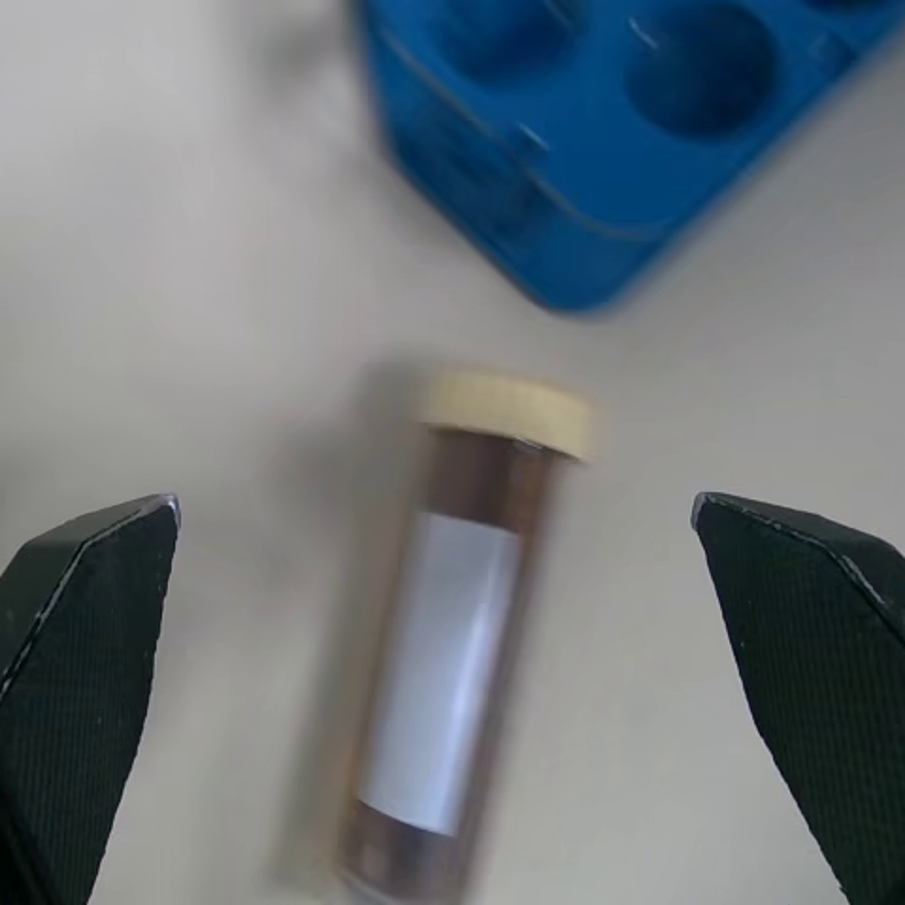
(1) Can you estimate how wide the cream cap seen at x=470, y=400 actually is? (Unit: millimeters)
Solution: 12 millimeters
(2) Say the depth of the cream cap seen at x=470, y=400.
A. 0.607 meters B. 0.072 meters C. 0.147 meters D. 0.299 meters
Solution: C.
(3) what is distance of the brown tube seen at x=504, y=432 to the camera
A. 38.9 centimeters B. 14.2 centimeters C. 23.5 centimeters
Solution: B.
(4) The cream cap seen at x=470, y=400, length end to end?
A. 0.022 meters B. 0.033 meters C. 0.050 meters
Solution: B.
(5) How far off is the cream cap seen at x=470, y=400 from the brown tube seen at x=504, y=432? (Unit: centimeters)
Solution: 1.0 centimeters
